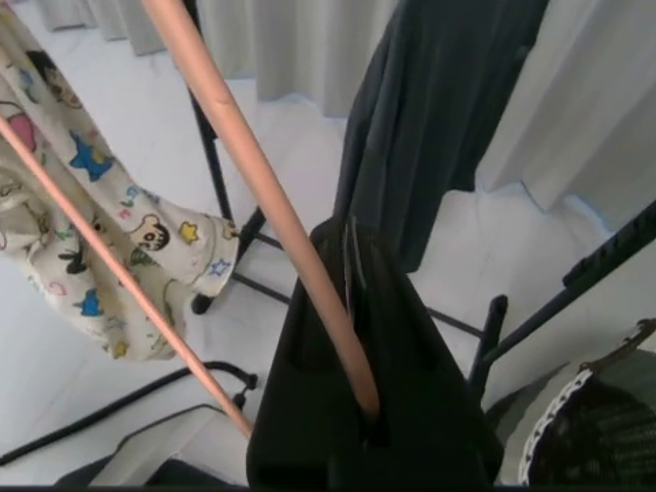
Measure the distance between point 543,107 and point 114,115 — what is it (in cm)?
135.4

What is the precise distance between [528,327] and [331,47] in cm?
96.2

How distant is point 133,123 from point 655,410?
1.659 metres

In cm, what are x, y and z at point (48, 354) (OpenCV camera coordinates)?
(-70.8, 27.5, 106.9)

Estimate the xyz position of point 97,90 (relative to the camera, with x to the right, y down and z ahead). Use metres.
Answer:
(-0.841, -0.567, 1.555)

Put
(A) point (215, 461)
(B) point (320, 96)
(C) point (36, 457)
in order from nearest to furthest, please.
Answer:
(A) point (215, 461) → (C) point (36, 457) → (B) point (320, 96)

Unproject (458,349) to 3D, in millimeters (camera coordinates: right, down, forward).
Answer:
(337, 268, 1156)

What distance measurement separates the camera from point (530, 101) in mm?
1170

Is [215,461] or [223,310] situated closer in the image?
[215,461]

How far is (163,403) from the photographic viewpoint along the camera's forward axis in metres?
1.035

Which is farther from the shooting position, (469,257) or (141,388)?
(469,257)

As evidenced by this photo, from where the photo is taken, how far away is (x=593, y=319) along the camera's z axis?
1.246 m

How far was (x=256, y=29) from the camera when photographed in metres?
1.374

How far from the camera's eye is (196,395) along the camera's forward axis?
3.445 ft

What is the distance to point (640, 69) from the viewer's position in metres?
0.993

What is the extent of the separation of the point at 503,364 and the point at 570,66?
0.747m

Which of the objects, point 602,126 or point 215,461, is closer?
point 215,461

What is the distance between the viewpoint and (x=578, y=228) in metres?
1.384

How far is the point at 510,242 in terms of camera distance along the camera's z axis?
1347 millimetres

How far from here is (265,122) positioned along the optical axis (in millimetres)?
1534

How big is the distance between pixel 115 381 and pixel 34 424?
0.641 ft

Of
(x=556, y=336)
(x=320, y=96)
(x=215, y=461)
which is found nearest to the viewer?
(x=215, y=461)

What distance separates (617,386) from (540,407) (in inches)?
16.79
